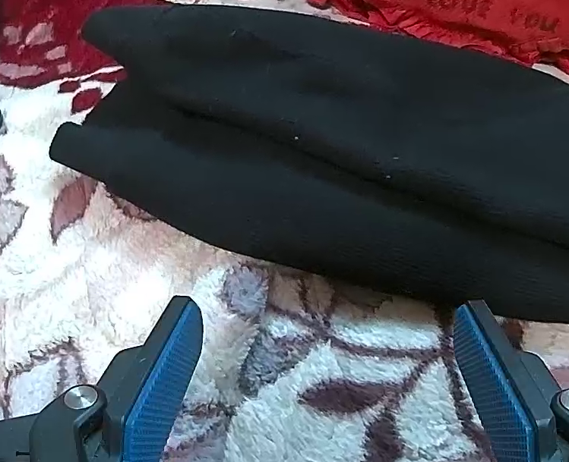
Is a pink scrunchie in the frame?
Nope.

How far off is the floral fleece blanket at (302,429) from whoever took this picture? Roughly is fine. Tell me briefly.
About 162mm from the camera.

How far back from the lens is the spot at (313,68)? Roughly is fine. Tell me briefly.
It's about 223mm away.

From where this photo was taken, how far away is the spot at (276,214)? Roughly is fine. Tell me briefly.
Roughly 191mm from the viewpoint.

